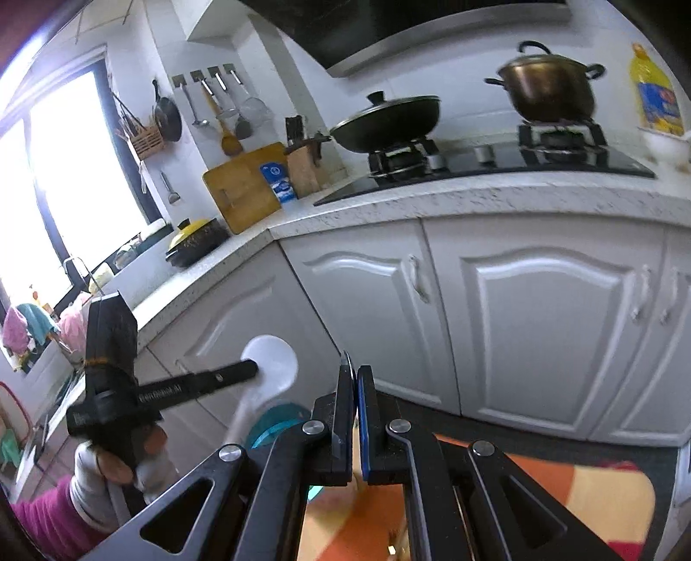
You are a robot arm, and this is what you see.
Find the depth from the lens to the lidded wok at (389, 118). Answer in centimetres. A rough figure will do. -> 50 cm
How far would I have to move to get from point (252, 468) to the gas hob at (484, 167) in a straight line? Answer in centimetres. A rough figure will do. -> 49 cm
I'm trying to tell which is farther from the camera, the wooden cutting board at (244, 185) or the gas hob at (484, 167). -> the wooden cutting board
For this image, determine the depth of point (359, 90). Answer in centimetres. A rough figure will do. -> 78 cm
